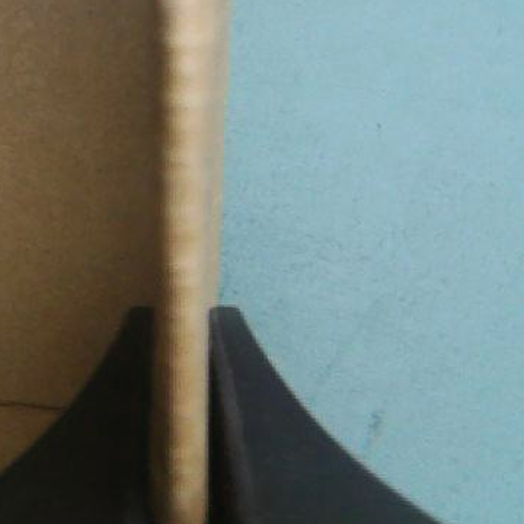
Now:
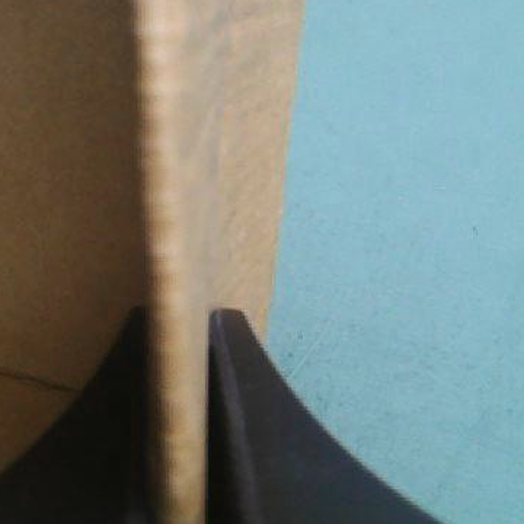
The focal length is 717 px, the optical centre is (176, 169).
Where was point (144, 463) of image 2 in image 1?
on the gripper
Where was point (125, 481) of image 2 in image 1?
on the gripper
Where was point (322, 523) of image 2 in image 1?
on the gripper
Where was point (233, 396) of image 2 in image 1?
on the gripper
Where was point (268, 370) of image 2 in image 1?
on the gripper
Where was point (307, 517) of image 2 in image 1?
on the gripper
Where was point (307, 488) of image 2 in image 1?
on the gripper
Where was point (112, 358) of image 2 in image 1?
on the gripper
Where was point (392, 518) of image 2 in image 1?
on the gripper
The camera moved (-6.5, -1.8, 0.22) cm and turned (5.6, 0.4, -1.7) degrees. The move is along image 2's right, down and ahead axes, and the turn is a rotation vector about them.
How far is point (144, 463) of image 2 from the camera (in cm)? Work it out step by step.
In image 1: it moves with the camera, so can't triangulate
Estimated depth ≈ 7.5 cm
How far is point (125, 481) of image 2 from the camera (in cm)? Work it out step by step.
In image 1: it moves with the camera, so can't triangulate
Estimated depth ≈ 7.1 cm
